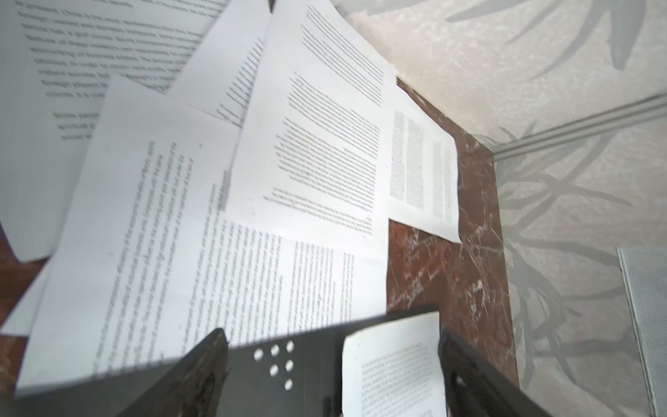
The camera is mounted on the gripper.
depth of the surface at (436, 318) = 0.366 m
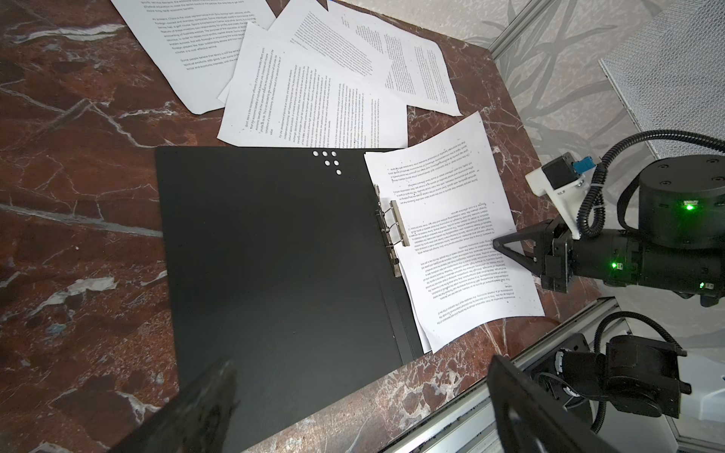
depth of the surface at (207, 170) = 0.302 m
